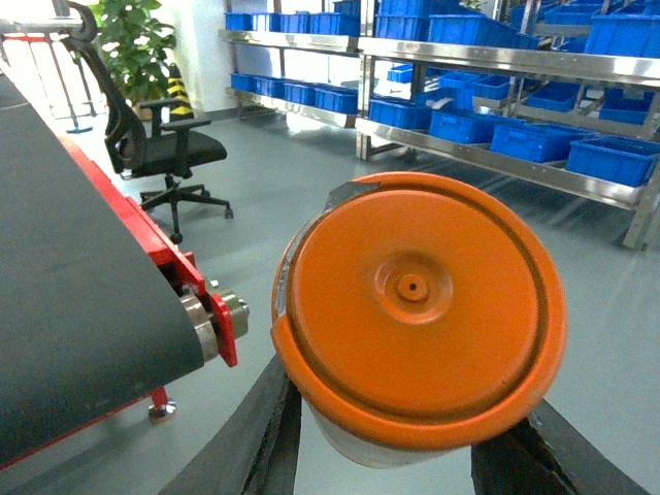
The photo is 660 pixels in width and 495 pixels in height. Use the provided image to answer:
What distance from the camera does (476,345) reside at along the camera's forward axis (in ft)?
0.209

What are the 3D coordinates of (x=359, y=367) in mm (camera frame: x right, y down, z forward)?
(3, 17, 64)

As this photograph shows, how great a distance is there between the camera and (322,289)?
6.7 centimetres

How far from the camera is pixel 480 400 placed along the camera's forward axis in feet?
0.204

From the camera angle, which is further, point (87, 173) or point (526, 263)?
point (87, 173)

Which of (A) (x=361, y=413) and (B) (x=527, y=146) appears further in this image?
(B) (x=527, y=146)

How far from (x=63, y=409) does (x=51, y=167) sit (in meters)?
0.653

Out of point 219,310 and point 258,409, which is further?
point 219,310

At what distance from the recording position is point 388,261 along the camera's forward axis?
0.067 meters

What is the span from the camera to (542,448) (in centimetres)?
6.3

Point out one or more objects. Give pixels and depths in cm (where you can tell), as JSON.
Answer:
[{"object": "potted plant", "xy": [135, 42]}, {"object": "orange cap", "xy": [418, 310], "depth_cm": 6.5}]

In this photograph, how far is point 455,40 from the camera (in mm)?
2372

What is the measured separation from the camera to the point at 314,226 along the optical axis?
72 mm

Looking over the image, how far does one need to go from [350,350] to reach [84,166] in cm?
96.7

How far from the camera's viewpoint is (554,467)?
6.1cm

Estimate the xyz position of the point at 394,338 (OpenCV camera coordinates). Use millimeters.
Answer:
(9, 13, 64)

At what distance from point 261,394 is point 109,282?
501 mm

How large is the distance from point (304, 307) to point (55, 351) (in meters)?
0.440
